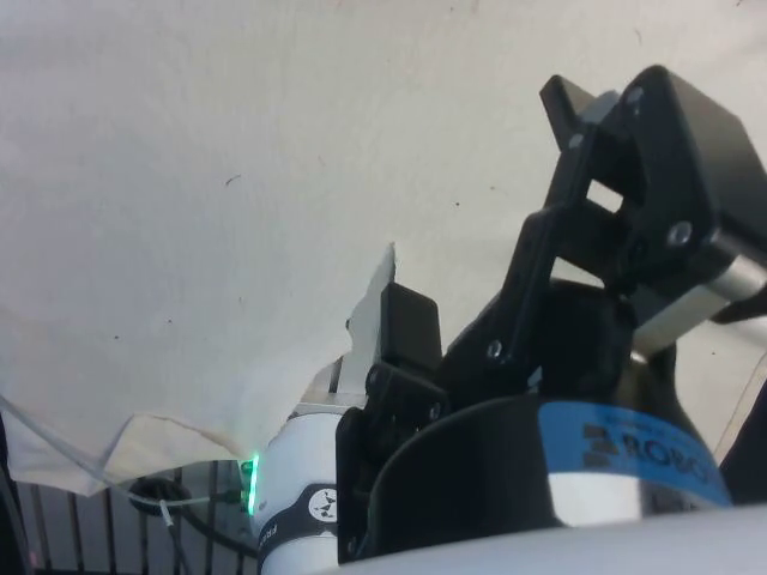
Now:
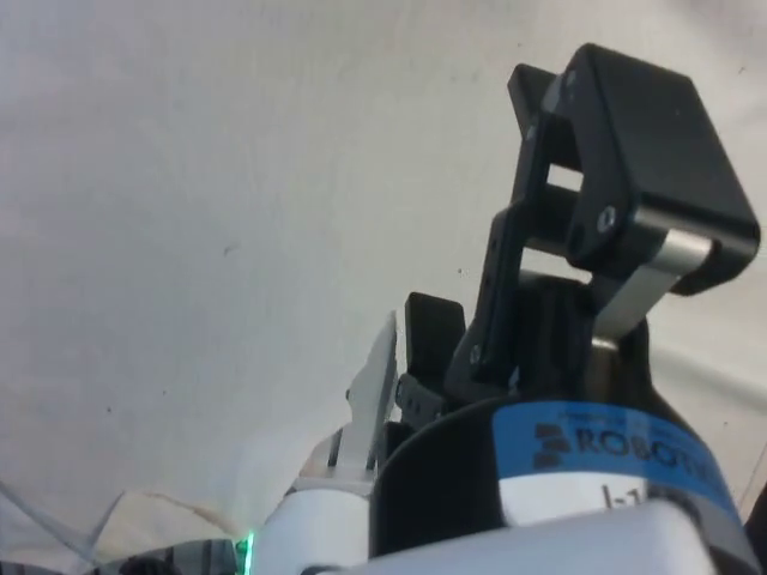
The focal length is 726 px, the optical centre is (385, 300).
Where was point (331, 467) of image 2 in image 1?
[332, 393]
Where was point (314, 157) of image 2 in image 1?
[314, 87]
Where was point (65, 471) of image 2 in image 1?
[75, 395]
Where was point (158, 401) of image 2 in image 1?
[164, 329]
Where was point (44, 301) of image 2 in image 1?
[50, 230]
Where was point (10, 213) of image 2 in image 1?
[13, 142]
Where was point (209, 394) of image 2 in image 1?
[213, 323]
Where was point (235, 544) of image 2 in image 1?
[240, 464]
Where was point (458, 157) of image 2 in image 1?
[457, 87]
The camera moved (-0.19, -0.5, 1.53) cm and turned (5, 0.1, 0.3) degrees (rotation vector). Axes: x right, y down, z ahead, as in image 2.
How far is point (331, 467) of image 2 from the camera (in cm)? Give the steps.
In image 1: (332, 393)
Lens distortion: small
With the camera's turn undone = (332, 393) rotated by (-5, -0.1, -0.3) degrees = (331, 459)
Shift in y = 459 - 467 = -8 px, too small to triangulate
Depth ~ 75.2 cm
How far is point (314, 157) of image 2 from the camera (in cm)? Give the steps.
In image 1: (314, 87)
Lens distortion: small
With the camera's turn undone = (314, 87) rotated by (-5, -0.1, -0.3) degrees = (313, 155)
Shift in y = 155 - 157 = -2 px, too small to triangulate
Depth ~ 57.8 cm
